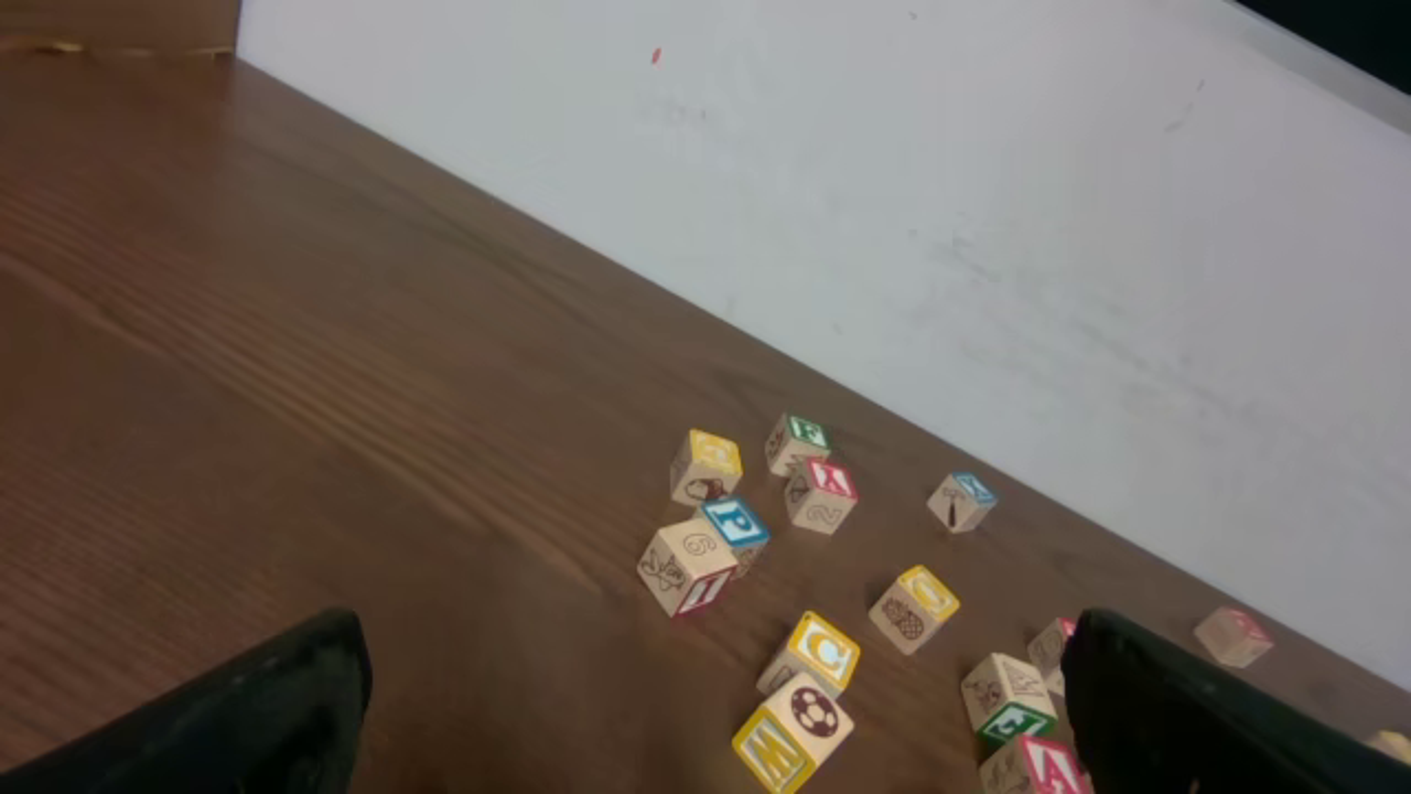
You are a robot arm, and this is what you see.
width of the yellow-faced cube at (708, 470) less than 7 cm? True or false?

true

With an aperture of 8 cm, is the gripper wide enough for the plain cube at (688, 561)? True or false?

true

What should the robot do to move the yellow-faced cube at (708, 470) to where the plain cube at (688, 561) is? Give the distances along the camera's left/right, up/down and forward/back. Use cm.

0.9 cm to the left, then 3.3 cm down, then 6.9 cm back

